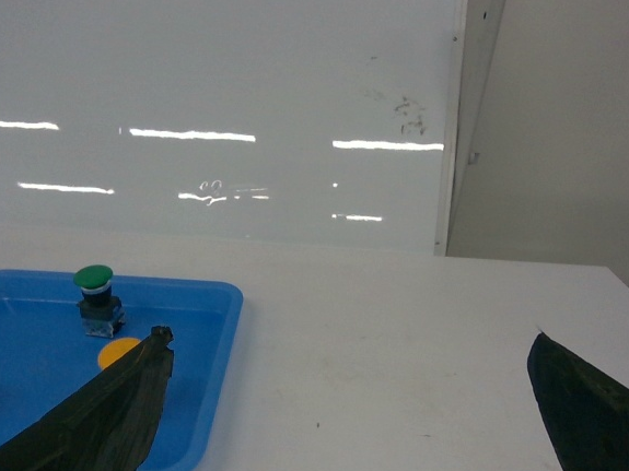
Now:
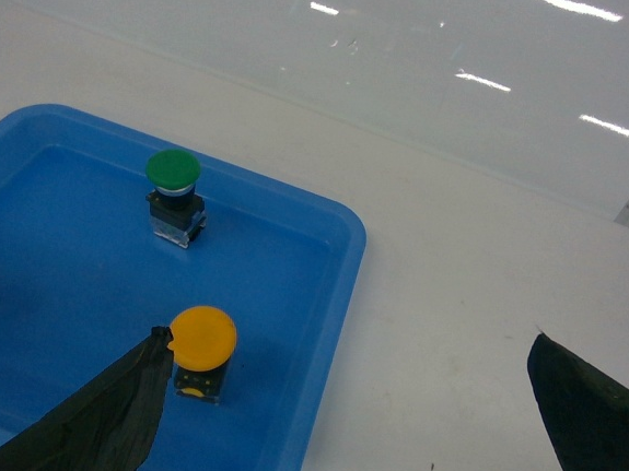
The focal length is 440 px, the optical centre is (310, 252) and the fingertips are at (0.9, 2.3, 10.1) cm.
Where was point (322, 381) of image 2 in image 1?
[219, 385]
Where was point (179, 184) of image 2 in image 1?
[99, 283]
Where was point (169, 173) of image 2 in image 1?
[90, 277]
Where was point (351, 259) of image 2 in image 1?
[233, 311]
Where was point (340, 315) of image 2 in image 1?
[228, 346]
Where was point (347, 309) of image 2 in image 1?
[233, 341]
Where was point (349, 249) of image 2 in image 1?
[231, 306]
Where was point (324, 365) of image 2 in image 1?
[219, 376]
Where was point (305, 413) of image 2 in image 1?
[209, 405]
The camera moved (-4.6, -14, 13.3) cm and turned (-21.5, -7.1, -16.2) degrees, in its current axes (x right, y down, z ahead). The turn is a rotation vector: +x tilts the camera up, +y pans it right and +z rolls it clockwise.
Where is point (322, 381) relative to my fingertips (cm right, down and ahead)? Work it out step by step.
In image 1: (219, 385)
Lens distortion: small
With the camera's turn undone = (219, 385) rotated by (21.5, 7.1, 16.2) degrees = (268, 196)
Disparity in y = 196 - 381 = -185 px
Pixels from centre = 196 - 252 = -56 px
Depth = (focal length · move down - pixels from centre · move ahead) / disparity = (440 · (-14) - (-56) · 13.3) / (-185) = (-6160 - (-744.8)) / (-185) = -5415.2 / (-185) = 29.3 cm
Right of the camera = (x - centre x) · depth / focal length = (322 - 310) · 29.3 / 440 = 0.8 cm
Down from the camera = (y - centre y) · depth / focal length = (381 - 252) · 29.3 / 440 = 8.6 cm
Offset = (right, down, depth) - fingertips = (0.8, 8.6, 29.3) - (0.9, 2.3, 10.1) = (-0.1, 6.3, 19.2) cm
Would the fingertips close on that exact spot? no
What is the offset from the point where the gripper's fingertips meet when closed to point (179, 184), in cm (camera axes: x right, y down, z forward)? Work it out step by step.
In image 1: (99, 283)
Lens distortion: small
With the camera's turn undone = (99, 283) rotated by (21.5, 7.1, 16.2) degrees = (174, 63)
Disparity in y = 63 - 184 = -121 px
Pixels from centre = 63 - 252 = -189 px
Depth = (focal length · move down - pixels from centre · move ahead) / disparity = (440 · (-14) - (-189) · 13.3) / (-121) = (-6160 - (-2513.7)) / (-121) = -3646.3 / (-121) = 30.1 cm
Right of the camera = (x - centre x) · depth / focal length = (179 - 310) · 30.1 / 440 = -9.0 cm
Down from the camera = (y - centre y) · depth / focal length = (184 - 252) · 30.1 / 440 = -4.7 cm
Offset = (right, down, depth) - fingertips = (-9.0, -4.7, 30.1) - (0.9, 2.3, 10.1) = (-9.9, -7.0, 20.0) cm
Would the fingertips close on that exact spot? no
